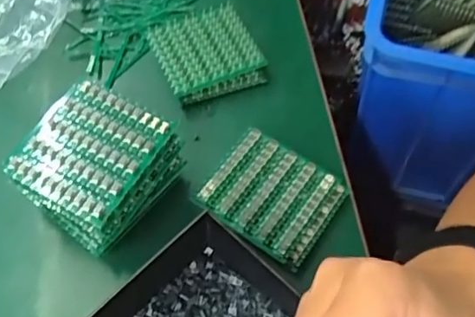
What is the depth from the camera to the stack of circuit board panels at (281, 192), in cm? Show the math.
Edge pixels: (222, 160), (325, 231)
Real span parallel to the image plane ≈ 9.8 cm
Apparent span = sqrt((325 - 222)^2 + (231 - 160)^2) = 125 px
Focal length ≈ 540 px
Distance from the camera = focal length * real span / apparent span = 540 * 9.8 / 125 = 42.3 cm
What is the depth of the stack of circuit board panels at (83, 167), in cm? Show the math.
Edge pixels: (158, 115), (59, 227)
Real span parallel to the image plane ≈ 10.9 cm
Apparent span = sqrt((158 - 59)^2 + (227 - 115)^2) = 149 px
Distance from the camera = focal length * real span / apparent span = 540 * 10.9 / 149 = 39.5 cm
